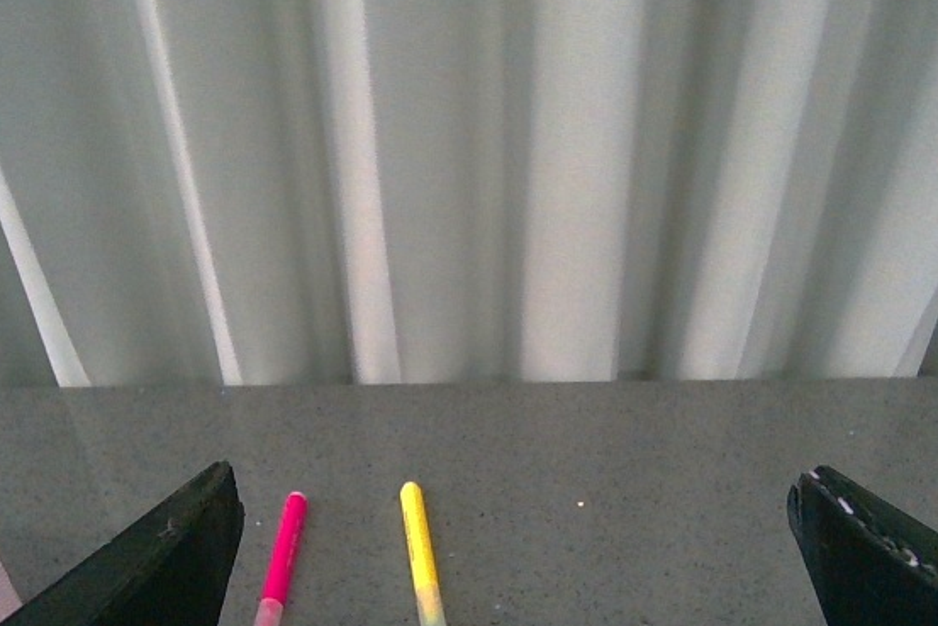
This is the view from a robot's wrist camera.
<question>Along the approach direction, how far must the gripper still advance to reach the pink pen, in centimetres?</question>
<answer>22.5cm.</answer>
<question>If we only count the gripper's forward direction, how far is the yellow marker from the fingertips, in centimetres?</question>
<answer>22.7cm.</answer>
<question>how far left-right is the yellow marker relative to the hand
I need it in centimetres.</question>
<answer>Left: 2.6cm.</answer>
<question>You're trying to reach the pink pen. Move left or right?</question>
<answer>Left.</answer>
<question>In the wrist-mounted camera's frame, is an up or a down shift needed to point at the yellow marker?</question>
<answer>Down.</answer>
